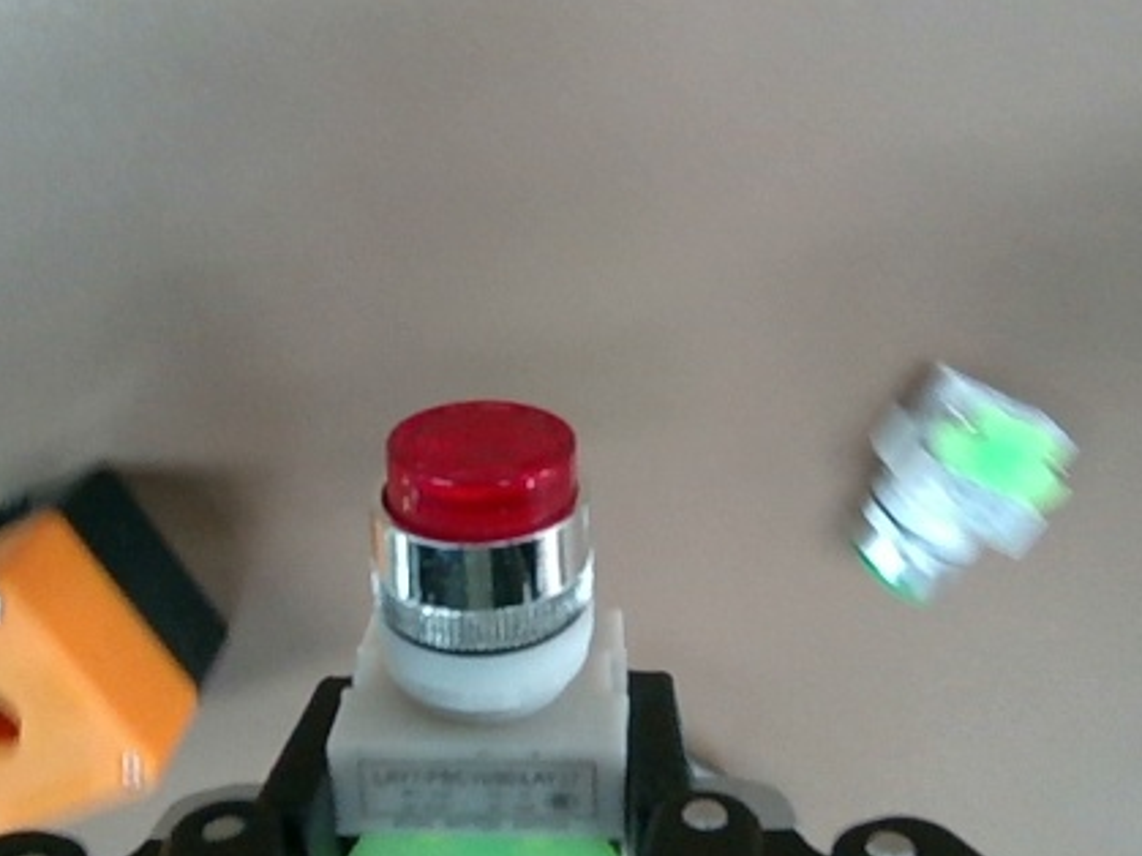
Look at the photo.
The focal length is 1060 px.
need width of the red button
Use a full sentence. Answer: The width across the red button works out to 2.2 centimeters.
What's the z-distance of the red button from the camera? Use a full sentence. Answer: The estimated depth of the red button from the camera is 12.4 centimeters.
